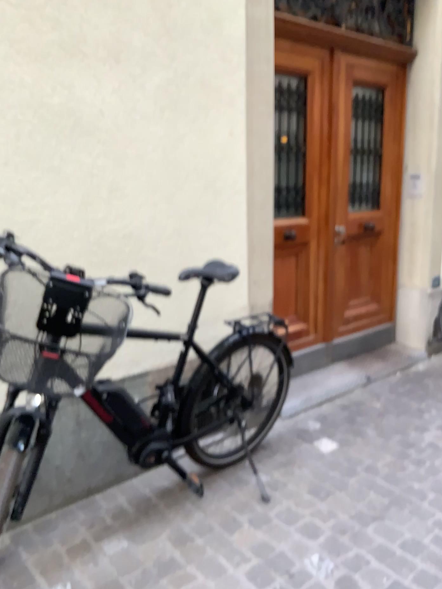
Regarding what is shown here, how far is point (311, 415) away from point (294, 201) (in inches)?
52.9

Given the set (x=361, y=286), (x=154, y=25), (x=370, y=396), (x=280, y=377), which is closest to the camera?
(x=154, y=25)

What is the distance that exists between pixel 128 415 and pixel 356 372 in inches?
82.5

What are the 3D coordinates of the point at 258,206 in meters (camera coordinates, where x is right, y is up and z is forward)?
(0.20, 0.47, 2.71)

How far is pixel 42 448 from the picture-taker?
1.69 meters

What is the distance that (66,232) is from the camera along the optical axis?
6.79 feet

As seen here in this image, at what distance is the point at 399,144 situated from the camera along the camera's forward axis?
383cm

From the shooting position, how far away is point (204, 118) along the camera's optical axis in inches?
94.4

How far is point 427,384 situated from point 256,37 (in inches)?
94.2

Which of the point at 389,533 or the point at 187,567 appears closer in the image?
the point at 187,567

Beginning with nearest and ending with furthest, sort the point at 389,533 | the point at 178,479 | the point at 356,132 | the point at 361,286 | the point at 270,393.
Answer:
1. the point at 389,533
2. the point at 178,479
3. the point at 270,393
4. the point at 356,132
5. the point at 361,286

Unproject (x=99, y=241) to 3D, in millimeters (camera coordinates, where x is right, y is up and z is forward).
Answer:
(-509, 222, 2163)

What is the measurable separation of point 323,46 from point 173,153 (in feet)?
5.01

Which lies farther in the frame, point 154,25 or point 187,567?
point 154,25

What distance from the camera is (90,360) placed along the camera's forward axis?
142 centimetres

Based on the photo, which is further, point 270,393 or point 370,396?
point 370,396

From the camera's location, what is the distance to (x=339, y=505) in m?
2.19

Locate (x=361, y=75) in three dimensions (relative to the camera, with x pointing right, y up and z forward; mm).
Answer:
(958, 1497, 3508)

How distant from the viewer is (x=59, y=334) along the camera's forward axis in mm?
1406

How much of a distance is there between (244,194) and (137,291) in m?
1.00

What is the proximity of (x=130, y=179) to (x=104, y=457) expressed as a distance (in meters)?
1.24

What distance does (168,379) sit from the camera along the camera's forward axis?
219 cm

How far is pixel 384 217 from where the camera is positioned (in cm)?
393
